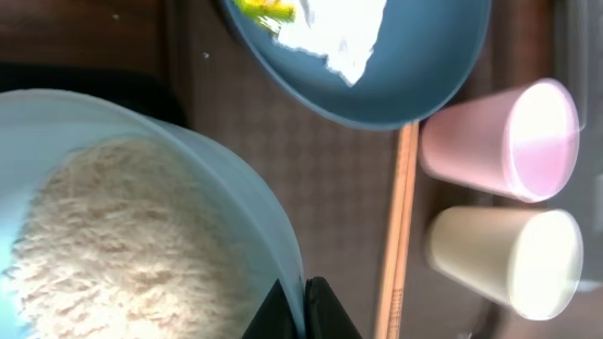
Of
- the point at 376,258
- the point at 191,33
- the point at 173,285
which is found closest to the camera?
the point at 173,285

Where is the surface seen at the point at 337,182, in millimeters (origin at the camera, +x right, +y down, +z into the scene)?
(26, 10, 261)

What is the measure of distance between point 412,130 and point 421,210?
0.070 metres

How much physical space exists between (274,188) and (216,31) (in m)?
0.104

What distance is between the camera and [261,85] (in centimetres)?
22.8

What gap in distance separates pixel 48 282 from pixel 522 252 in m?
0.252

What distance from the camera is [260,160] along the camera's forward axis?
0.232m

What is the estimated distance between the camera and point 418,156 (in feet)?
0.985

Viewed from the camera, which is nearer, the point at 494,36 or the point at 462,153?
the point at 462,153

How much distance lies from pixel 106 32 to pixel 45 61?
0.033m

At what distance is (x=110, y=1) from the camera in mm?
186

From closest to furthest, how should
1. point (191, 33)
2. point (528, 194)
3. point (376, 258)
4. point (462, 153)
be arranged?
point (191, 33) < point (528, 194) < point (462, 153) < point (376, 258)

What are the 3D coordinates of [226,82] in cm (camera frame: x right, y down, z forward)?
(-4.6, -5.4, 21.7)

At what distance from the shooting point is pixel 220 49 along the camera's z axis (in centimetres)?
21.5

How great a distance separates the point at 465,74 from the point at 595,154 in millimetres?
207

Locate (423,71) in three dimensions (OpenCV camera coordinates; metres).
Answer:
(0.086, -0.069, 0.251)

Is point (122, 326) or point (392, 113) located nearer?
point (122, 326)

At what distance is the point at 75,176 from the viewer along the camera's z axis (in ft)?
0.316

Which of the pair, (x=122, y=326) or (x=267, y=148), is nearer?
(x=122, y=326)

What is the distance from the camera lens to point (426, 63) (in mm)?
253

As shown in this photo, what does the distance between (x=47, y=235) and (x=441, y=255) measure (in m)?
0.268

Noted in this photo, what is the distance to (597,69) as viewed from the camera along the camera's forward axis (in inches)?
13.05

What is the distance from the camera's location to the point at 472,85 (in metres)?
0.325
